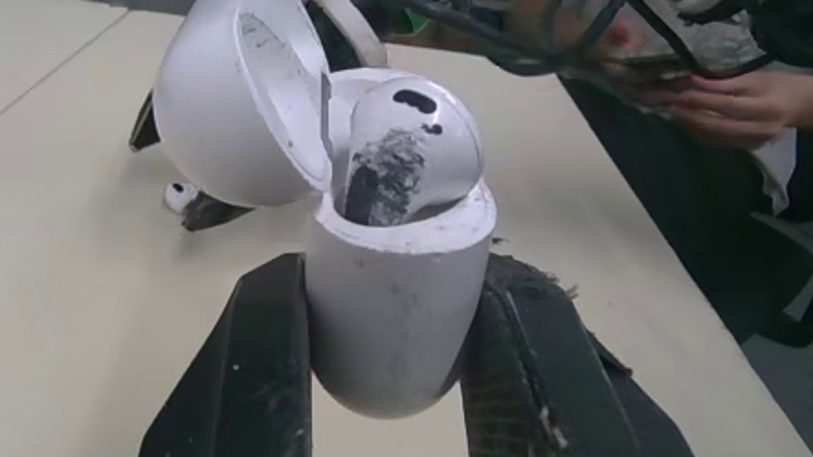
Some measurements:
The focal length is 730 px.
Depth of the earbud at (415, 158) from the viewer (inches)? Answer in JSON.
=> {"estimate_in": 2.9}
